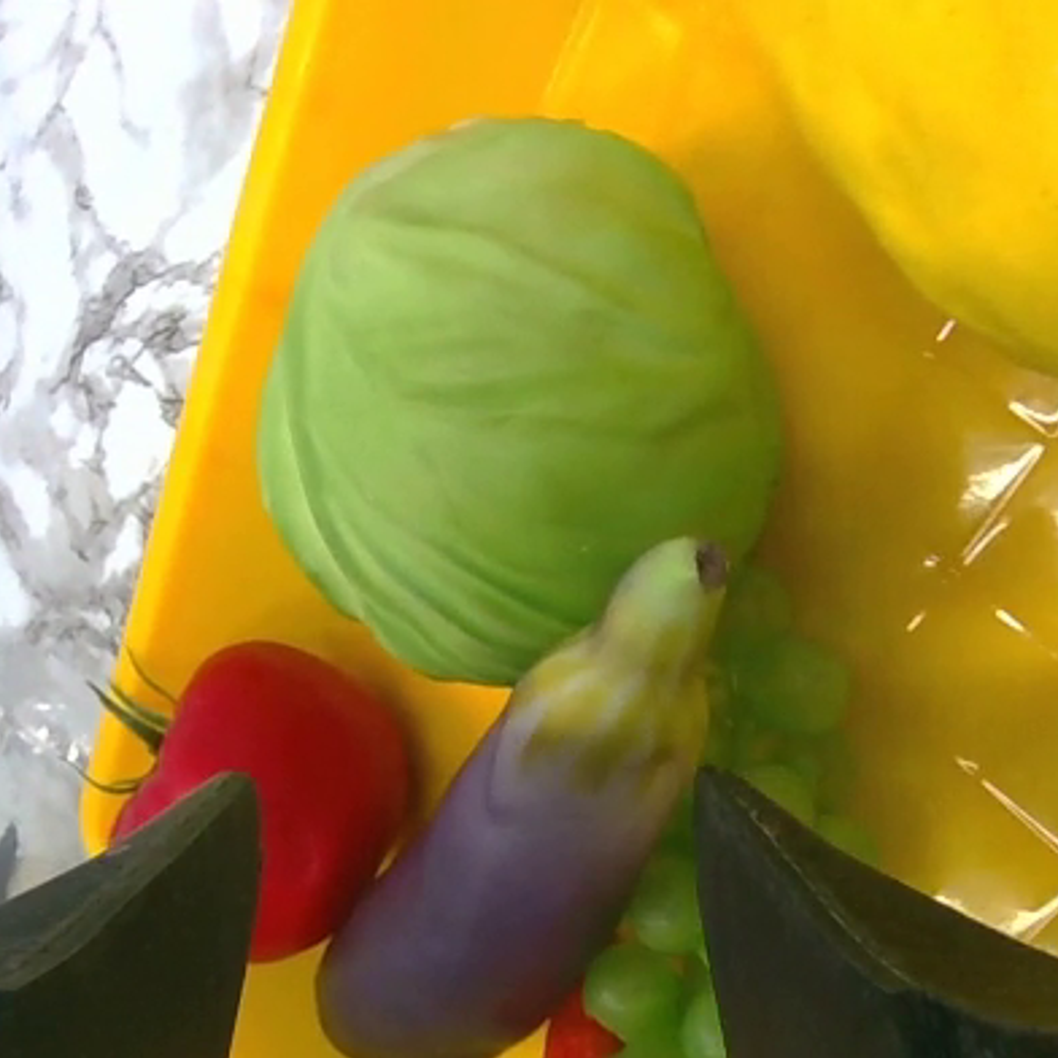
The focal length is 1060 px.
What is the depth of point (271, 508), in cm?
19.0
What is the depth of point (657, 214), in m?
0.160
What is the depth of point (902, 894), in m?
0.096
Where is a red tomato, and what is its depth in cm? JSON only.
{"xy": [268, 713], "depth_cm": 25.6}
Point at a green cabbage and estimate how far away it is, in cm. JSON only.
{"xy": [519, 392], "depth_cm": 15.2}
